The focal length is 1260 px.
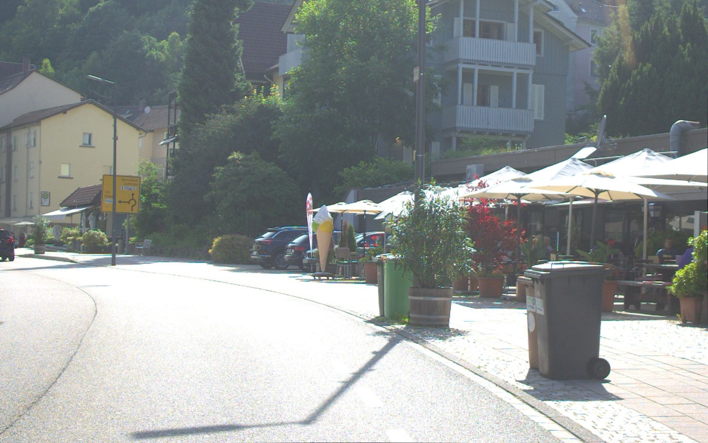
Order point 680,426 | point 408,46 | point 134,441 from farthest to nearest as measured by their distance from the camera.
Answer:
point 408,46 > point 680,426 > point 134,441

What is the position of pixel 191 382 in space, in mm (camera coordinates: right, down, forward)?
(-1443, 1474, 11354)

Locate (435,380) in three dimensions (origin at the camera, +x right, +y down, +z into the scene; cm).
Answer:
(77, 148, 1154)

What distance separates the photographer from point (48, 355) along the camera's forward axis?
1346 cm

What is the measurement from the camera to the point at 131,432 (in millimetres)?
8699

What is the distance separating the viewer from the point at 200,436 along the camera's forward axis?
27.9ft

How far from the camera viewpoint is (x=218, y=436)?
8.50m

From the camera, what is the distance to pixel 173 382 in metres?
11.3

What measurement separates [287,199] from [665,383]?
44.8 meters

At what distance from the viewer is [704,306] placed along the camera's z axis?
17979 millimetres

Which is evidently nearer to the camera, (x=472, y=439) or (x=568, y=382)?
(x=472, y=439)

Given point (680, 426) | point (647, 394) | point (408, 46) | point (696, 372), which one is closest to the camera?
point (680, 426)

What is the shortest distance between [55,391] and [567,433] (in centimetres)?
448

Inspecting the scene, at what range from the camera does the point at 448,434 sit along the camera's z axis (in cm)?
871

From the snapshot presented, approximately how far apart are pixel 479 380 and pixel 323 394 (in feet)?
5.39

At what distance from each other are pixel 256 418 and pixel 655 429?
2.89 metres

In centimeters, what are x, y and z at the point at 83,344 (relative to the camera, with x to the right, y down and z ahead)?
(-308, 146, 1454)

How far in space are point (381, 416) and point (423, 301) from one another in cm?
759

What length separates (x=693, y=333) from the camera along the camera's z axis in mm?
16636

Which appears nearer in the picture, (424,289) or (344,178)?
(424,289)

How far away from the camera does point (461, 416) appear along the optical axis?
9.38 m

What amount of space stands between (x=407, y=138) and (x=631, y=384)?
46.5 metres

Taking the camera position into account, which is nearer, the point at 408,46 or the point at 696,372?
the point at 696,372
